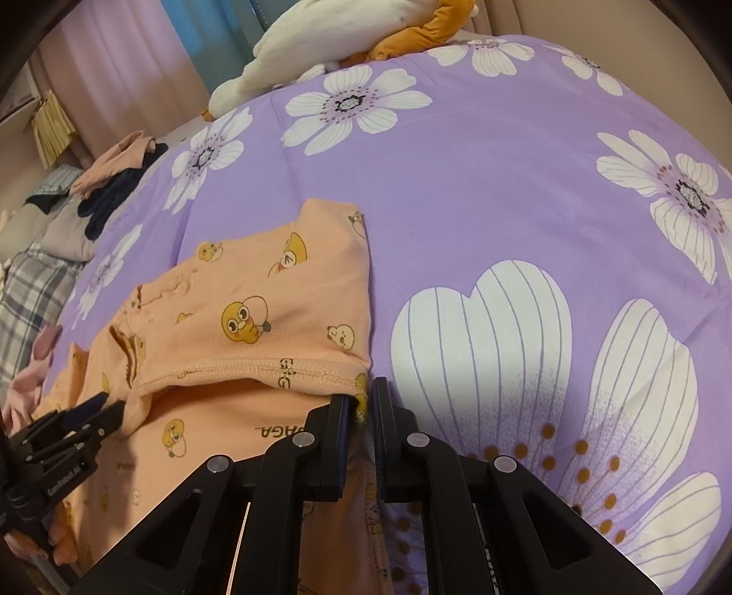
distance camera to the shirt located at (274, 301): 5.3 inches.
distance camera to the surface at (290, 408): 4.7 inches.
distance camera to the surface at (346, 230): 6.3 inches.
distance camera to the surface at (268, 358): 4.8 inches.
